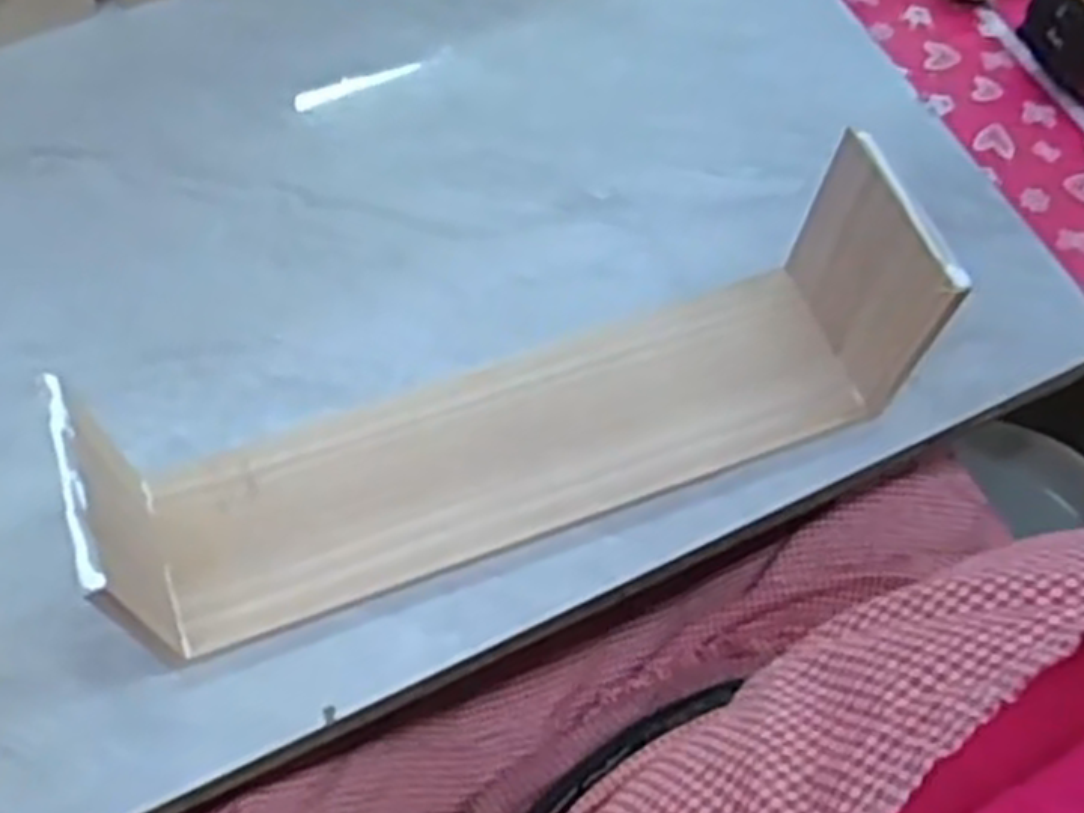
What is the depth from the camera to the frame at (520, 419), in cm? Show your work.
Edge pixels: (71, 553), (969, 279)
Real span across the view: about 39.5 cm
Span in pixels = sqrt((969 - 71)^2 + (553 - 279)^2) = 939 px
Focal length: about 1190 px
Depth = focal length * real span / span in pixels = 1190 * 39.5 / 939 = 50.1 cm
